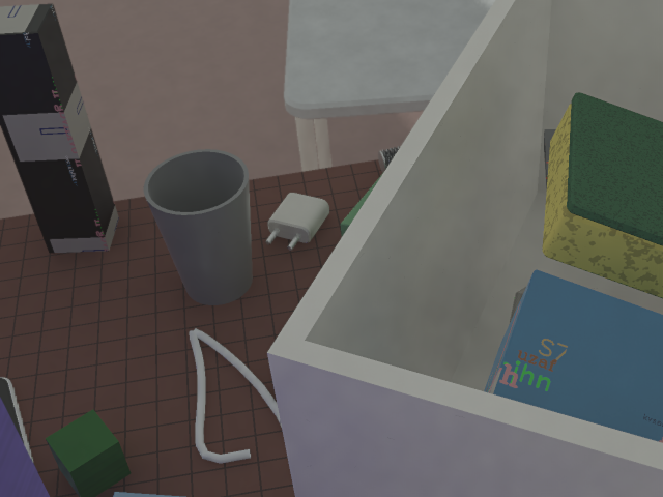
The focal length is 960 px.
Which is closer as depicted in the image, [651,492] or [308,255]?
[651,492]

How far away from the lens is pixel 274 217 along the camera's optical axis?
0.750m

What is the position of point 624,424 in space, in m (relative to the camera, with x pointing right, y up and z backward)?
(0.115, -0.069, -0.376)

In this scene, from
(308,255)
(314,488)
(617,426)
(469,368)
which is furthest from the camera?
(308,255)

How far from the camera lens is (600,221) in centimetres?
43.6

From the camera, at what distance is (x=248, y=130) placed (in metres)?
2.280

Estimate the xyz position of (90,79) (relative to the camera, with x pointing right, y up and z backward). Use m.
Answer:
(-0.632, 0.444, -2.517)

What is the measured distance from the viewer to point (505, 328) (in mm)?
663

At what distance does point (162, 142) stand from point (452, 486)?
197.9cm

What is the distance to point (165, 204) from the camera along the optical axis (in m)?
0.689

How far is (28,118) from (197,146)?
1582 mm

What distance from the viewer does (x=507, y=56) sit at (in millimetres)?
574

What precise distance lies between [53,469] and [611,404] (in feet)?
1.240

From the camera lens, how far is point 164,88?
245.2 centimetres

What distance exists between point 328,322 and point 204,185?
329 millimetres

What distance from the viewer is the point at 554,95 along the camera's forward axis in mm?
702

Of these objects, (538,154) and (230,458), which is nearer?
(230,458)
